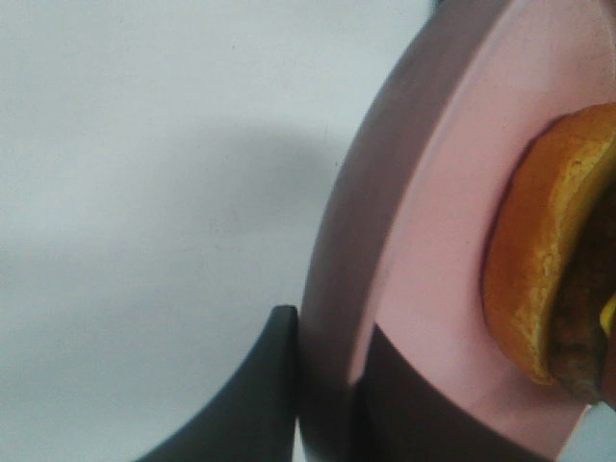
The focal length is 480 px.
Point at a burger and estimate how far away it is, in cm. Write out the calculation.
Pixel: (549, 281)
Endpoints: (548, 128), (548, 383)
Apparent size = 383 − 128 = 255 px
Actual size ≈ 7.9 cm
Depth = focal length × actual size ÷ apparent size = 480 × 7.9 ÷ 255 = 14.9 cm
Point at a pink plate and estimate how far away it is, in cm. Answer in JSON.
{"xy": [416, 276], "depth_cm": 13.9}
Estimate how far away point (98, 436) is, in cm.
28.8
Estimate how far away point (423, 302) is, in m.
0.142
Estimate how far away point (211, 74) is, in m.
0.282
